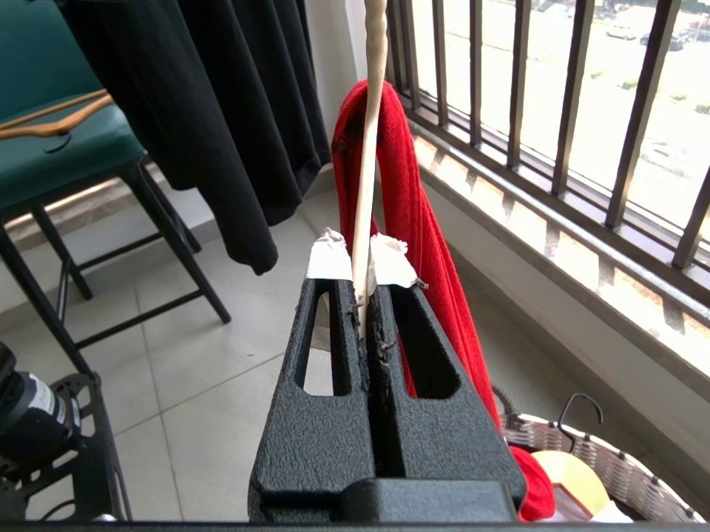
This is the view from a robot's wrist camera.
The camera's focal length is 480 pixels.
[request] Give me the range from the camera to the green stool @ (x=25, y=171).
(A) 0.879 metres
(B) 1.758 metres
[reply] A
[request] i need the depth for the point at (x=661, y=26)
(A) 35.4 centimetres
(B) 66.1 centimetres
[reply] B
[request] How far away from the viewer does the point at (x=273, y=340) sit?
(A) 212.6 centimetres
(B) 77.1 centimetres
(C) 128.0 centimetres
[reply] C
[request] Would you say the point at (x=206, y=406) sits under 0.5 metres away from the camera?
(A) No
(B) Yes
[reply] A
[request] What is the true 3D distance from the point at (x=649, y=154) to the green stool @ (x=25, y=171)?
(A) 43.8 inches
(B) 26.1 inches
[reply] A
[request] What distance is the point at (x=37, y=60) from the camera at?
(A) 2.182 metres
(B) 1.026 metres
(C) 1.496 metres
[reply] B
